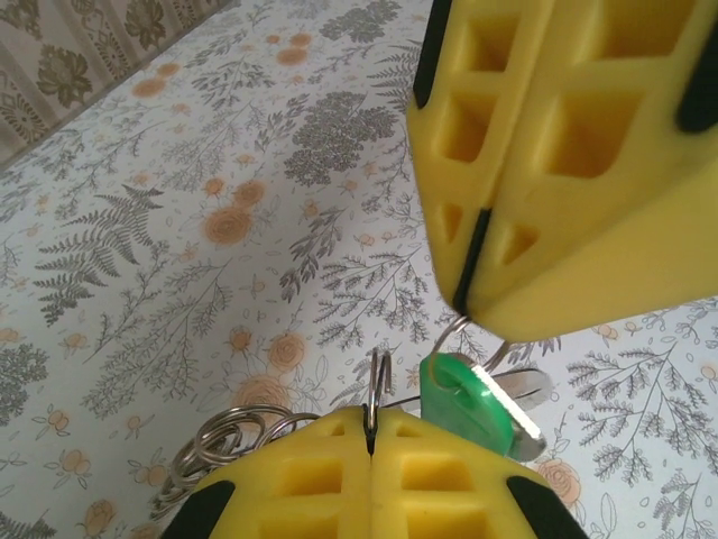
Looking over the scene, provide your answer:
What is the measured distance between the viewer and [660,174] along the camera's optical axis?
4.4cm

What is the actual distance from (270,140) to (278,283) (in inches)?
7.25

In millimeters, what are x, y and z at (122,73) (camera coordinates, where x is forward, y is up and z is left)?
(586, 266, 325)

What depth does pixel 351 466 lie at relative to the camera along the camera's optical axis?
0.221 feet

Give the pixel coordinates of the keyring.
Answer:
[443,341]

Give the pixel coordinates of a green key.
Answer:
[471,407]

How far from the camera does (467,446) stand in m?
0.072

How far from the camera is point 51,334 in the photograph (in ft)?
1.138

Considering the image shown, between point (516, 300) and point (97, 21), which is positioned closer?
point (516, 300)

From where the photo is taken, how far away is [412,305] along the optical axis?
1.131 ft

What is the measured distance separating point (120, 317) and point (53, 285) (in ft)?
0.256

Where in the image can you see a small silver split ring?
(378, 382)

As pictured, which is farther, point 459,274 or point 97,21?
point 97,21

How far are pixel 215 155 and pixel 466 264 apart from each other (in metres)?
0.445

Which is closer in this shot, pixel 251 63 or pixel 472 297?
pixel 472 297

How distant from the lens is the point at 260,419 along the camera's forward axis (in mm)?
298

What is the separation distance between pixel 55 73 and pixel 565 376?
2.066ft

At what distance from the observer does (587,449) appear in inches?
10.96

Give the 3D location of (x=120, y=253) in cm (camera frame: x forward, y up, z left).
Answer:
(39.1, 1.5, 21.8)

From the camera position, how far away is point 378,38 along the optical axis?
0.574 meters
